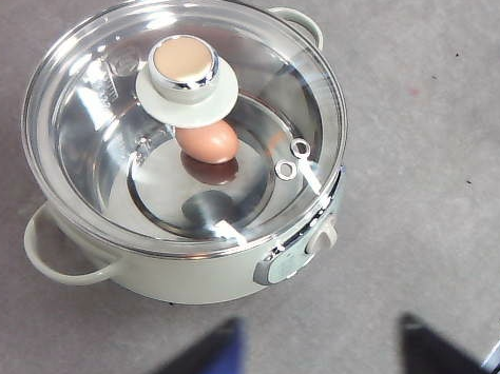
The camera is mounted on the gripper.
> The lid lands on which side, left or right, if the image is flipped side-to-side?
right
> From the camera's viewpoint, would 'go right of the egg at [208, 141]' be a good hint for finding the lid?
no
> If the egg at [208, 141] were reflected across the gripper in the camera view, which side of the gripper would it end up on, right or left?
right
